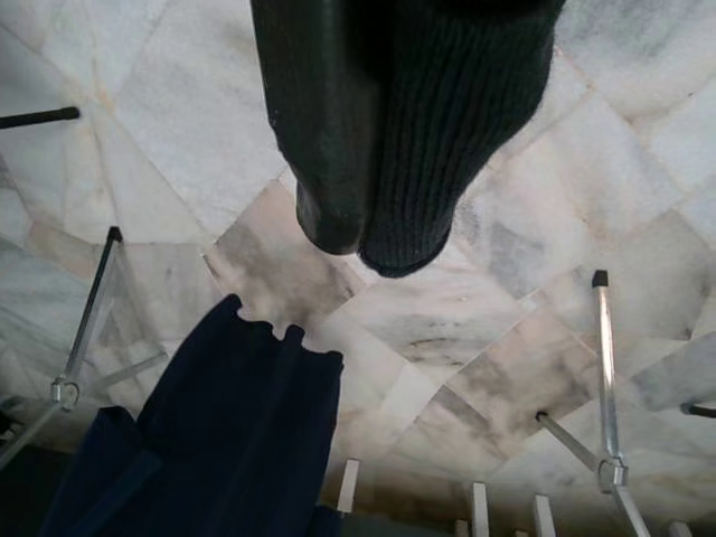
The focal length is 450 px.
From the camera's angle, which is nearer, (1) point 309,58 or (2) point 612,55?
(1) point 309,58

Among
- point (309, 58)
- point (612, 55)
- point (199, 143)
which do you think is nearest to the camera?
point (309, 58)

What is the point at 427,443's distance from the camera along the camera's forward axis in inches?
50.49

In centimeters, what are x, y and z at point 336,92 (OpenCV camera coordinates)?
(-0.3, -2.8, 6.8)

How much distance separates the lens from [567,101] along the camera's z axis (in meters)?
0.710

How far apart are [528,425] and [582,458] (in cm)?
29.4

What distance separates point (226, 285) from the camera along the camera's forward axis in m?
1.055

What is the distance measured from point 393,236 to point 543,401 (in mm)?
1158

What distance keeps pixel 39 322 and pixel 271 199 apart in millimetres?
857

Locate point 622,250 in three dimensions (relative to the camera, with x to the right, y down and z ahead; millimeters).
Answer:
(498, -51, 828)

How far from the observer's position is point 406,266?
3.74 inches

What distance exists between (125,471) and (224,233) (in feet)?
1.730

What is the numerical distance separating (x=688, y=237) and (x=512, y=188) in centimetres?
32.6

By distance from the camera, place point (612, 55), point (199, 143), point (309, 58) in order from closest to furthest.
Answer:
point (309, 58) → point (612, 55) → point (199, 143)

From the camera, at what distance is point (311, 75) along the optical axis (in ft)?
0.223

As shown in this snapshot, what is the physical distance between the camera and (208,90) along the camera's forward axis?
2.637 feet

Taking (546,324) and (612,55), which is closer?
(612,55)

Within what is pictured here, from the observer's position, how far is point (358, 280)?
3.208 feet

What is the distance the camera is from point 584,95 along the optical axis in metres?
0.700

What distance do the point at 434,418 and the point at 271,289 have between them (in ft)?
1.876

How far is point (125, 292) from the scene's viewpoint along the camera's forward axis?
1.125 meters

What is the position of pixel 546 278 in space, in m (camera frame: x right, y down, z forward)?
(0.382, 0.002, 0.893)
